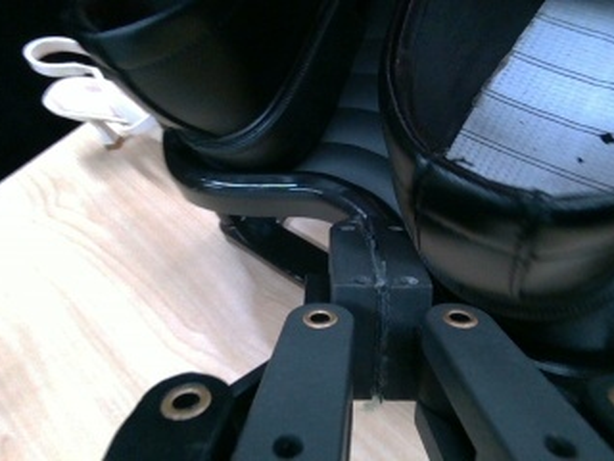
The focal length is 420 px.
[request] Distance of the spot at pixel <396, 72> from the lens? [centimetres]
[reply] I'd estimate 9.4 cm.
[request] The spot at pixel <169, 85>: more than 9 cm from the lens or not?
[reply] Yes.
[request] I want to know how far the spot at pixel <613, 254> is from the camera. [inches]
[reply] I'd estimate 3.0 in.
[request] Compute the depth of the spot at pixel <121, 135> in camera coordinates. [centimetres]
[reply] I'd say 44.5 cm.
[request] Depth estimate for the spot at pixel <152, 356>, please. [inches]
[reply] Its depth is about 11.3 in.
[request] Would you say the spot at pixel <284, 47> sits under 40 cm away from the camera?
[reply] Yes.
